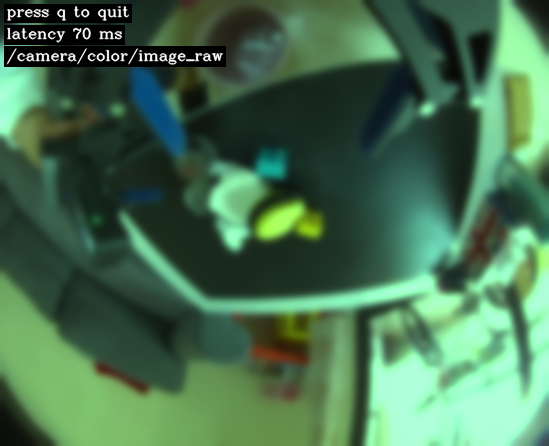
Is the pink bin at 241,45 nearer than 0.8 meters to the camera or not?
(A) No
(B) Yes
B
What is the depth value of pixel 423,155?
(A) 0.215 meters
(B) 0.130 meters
A
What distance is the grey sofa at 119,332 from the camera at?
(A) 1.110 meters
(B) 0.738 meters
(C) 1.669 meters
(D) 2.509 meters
B
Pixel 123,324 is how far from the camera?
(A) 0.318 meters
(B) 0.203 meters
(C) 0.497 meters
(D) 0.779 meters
D
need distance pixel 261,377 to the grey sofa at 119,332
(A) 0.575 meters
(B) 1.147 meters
B
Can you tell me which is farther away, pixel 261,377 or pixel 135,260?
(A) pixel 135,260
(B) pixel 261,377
B
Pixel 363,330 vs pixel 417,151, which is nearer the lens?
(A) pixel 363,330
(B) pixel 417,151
B
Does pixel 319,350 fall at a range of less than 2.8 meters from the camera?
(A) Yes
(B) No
A
